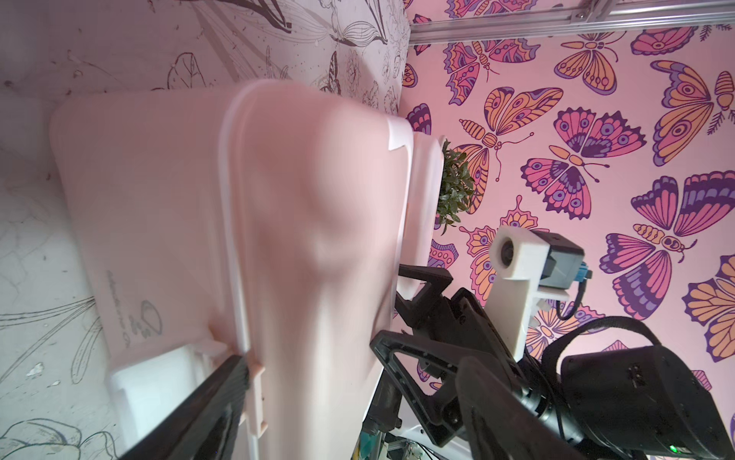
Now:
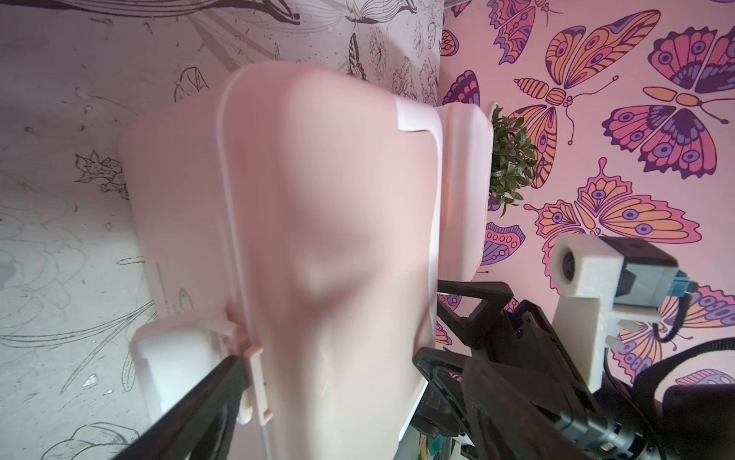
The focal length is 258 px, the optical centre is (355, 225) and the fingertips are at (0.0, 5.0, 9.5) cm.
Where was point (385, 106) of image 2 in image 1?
[382, 131]
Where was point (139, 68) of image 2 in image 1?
[137, 43]
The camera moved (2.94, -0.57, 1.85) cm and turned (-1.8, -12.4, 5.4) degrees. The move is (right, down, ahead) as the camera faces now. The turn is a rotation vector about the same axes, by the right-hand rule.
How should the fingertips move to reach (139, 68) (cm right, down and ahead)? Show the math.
In image 1: (137, 43)
Lens distortion: small
With the camera's turn undone = (137, 43) rotated by (1.8, 12.4, -5.4) degrees = (202, 75)
Disparity in x = 202 − 139 = 63 px
Pixels from centre = 202 − 355 = -153 px
Depth = (focal length × move right − pixels from centre × move ahead) ÷ disparity = (258 × 2.94 − (-153) × 1.85) ÷ 63 = (758.52 − (-283.05)) ÷ 63 = 1041.57 ÷ 63 = 16.5 cm
Right of the camera ≈ -13.8 cm
Down from the camera ≈ -9.5 cm
From the fingertips = (right, down, depth) − fingertips = (-13.8, -9.5, 16.5) − (0.0, 5.0, 9.5) = (-13.8, -14.5, 7.0) cm
Would the fingertips close on that exact spot? no
